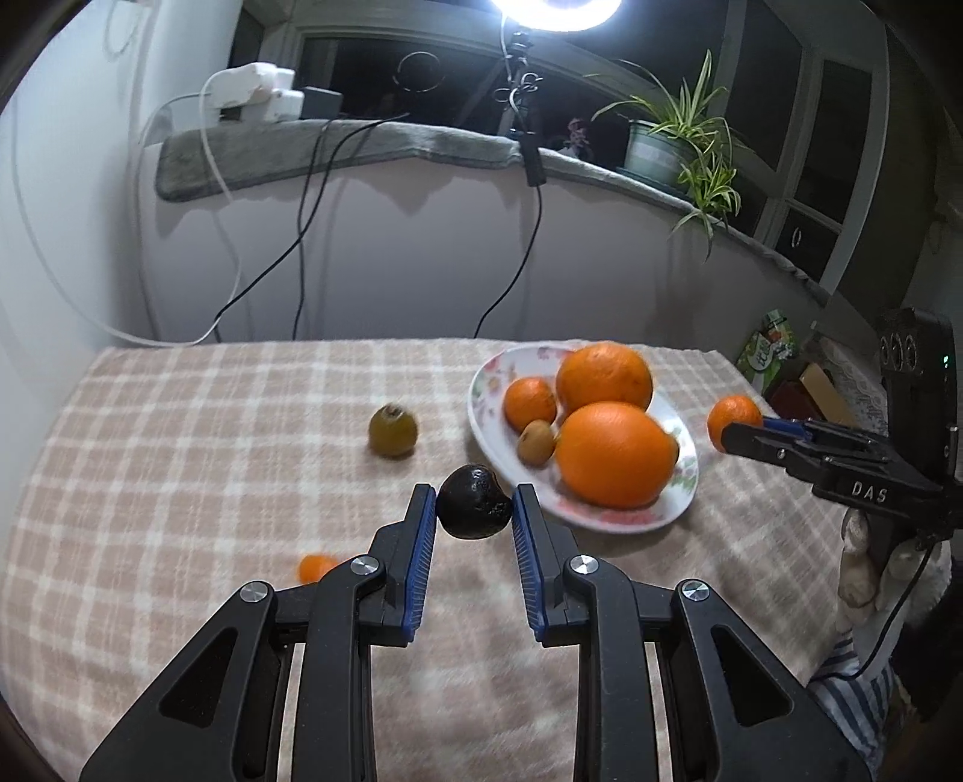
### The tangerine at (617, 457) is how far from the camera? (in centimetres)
19.2 cm

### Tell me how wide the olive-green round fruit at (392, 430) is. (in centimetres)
3.0 cm

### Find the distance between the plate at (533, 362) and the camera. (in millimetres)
299 mm

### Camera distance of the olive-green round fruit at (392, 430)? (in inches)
8.6 in

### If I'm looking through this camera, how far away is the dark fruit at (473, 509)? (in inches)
4.5 in

